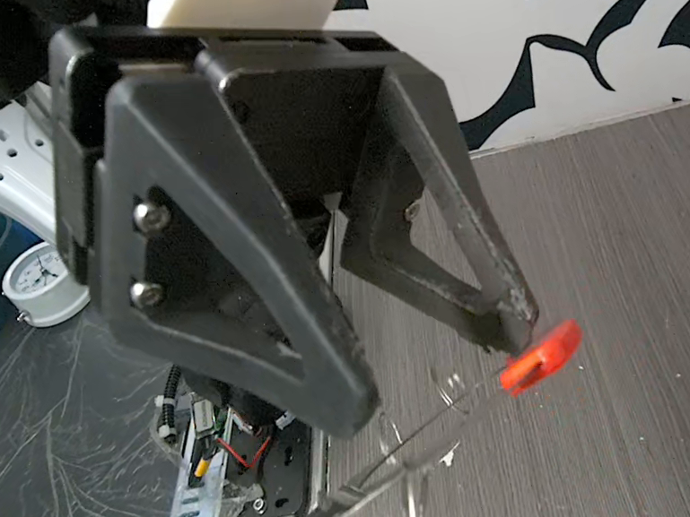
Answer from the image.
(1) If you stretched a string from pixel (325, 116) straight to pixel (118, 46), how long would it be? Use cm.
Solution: 5.5 centimetres
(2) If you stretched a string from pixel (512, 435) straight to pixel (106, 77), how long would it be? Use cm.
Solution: 40.8 centimetres
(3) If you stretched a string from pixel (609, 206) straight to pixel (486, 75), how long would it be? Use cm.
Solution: 21.1 centimetres
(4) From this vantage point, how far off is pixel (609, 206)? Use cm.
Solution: 56.7 centimetres
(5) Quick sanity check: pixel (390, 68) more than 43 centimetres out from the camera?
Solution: nope
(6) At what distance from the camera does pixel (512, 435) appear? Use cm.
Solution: 46.6 centimetres
